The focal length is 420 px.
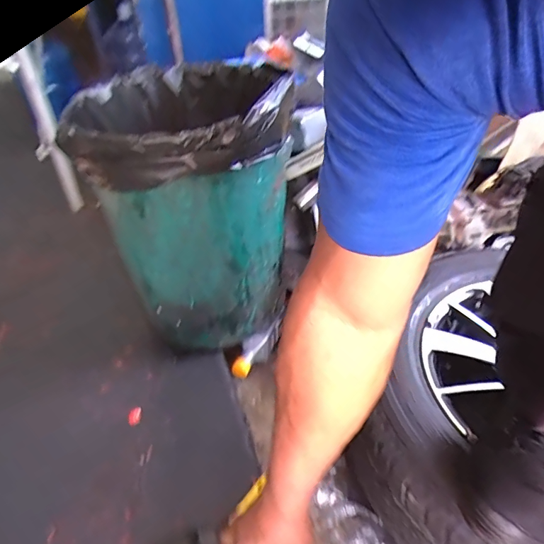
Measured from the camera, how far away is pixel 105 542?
2.288 feet

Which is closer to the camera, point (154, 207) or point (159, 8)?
point (154, 207)

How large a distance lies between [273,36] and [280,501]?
1.387 metres

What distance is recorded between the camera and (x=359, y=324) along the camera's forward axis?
33.8cm

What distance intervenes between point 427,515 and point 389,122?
594mm

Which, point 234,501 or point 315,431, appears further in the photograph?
point 234,501

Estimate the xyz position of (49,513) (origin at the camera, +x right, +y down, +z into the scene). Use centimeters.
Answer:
(-51.2, 55.5, 96.2)

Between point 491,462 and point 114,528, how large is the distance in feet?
2.010

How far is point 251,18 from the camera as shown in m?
1.313

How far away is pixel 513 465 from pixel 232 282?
1.810ft

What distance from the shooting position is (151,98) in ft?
3.114

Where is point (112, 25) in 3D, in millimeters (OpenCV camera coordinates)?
(-749, -1162, 1969)

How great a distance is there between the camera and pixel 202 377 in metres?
0.957

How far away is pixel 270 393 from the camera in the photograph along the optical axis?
101.5cm

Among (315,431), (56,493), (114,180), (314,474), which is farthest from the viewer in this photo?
(56,493)

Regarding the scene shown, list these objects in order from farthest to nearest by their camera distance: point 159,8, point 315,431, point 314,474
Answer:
1. point 159,8
2. point 314,474
3. point 315,431

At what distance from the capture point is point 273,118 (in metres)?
0.672

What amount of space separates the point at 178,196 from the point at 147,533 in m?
0.582

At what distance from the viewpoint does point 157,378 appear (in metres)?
0.944

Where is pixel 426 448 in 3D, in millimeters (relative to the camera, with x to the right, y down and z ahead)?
(234, 266, 632)

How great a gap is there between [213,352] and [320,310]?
0.704m

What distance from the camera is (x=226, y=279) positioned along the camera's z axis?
843 millimetres

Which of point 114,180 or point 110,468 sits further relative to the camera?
point 110,468
